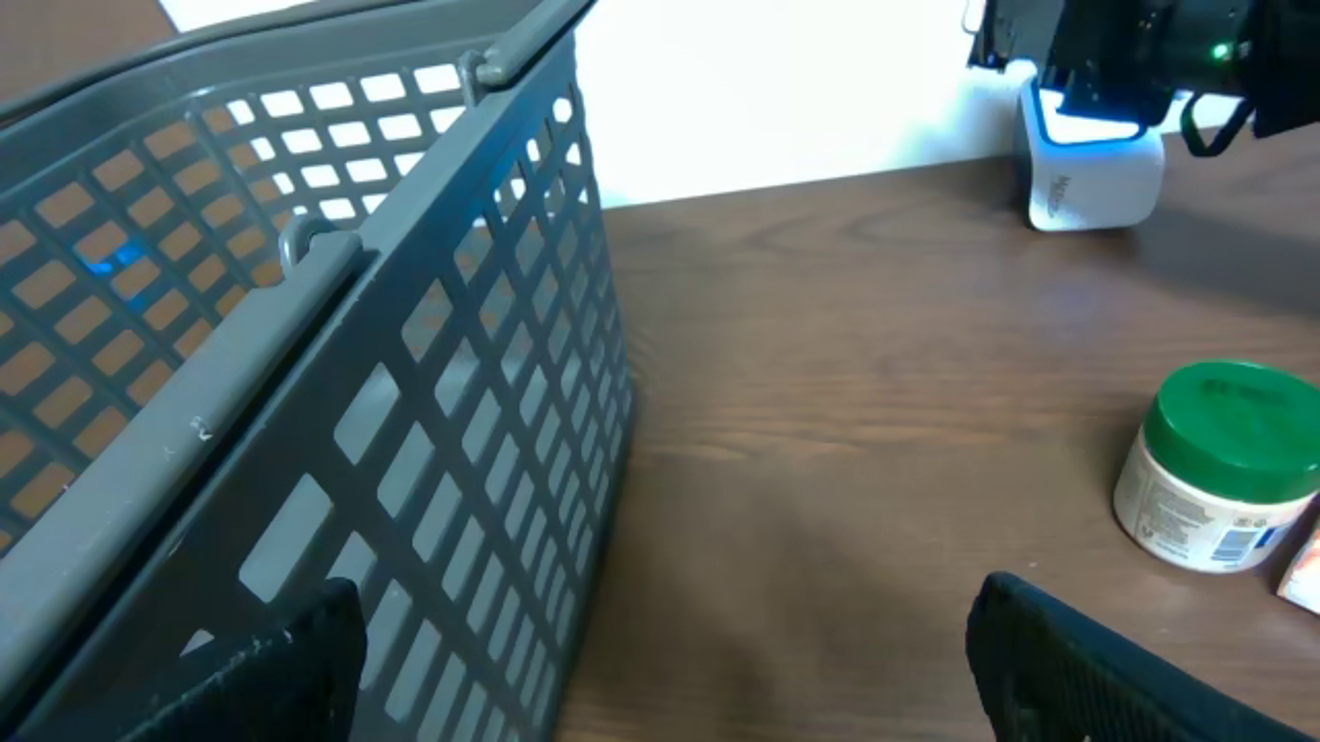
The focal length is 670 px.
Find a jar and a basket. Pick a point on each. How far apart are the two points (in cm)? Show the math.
Jar: pixel (1217, 487), depth: about 28.5 cm
Basket: pixel (314, 372), depth: about 12.6 cm
Gap in the image plane: about 30.8 cm
Depth gap = 28.5 - 12.6 = 15.9 cm
Straight-line distance = sqrt(gap in the image plane^2 + depth gap^2) = sqrt(30.8^2 + 15.9^2) = 34.7 cm
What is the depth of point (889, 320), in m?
0.490
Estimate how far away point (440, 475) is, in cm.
19.9
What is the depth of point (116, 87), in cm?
35.9
